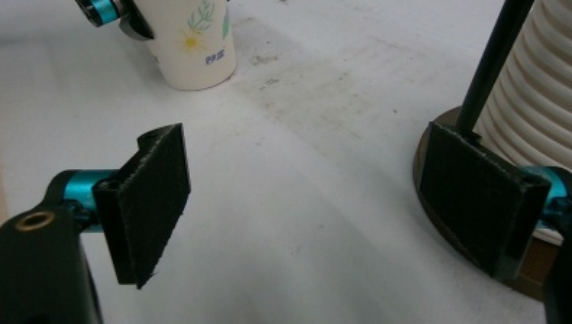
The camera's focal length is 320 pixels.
[request] The surface at x=165, y=25: more than 5 inches from the lens or not? True or false?
[reply] True.
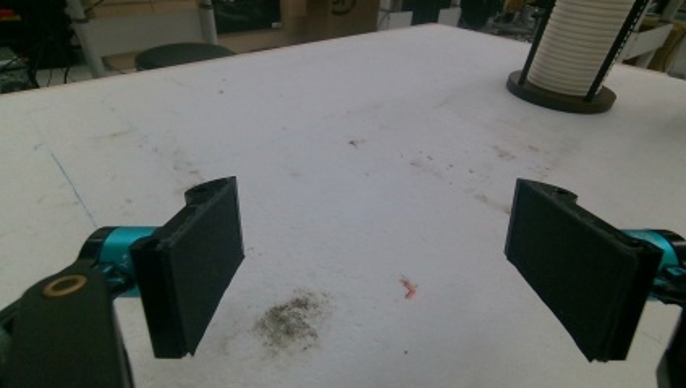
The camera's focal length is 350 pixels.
[request] The surface at x=665, y=154: more than 8 inches from the lens or not? True or false?
[reply] True.
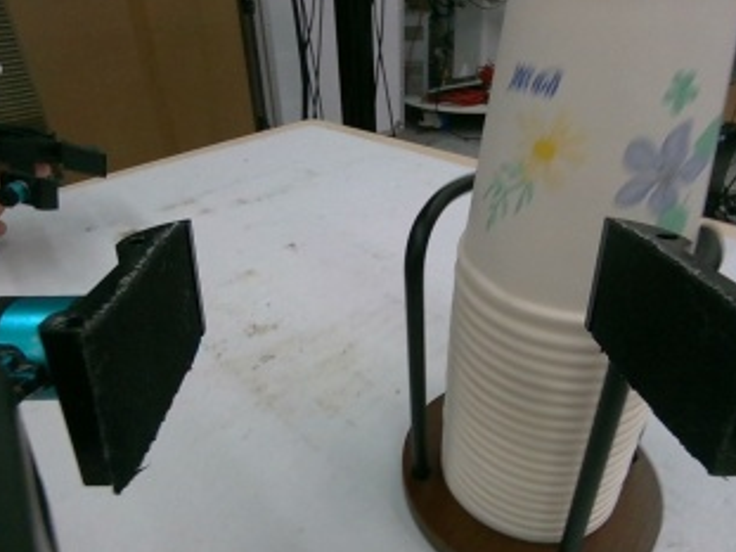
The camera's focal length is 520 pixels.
[request] The surface at x=323, y=247: more than 9 inches from the lens or not? True or false?
[reply] True.
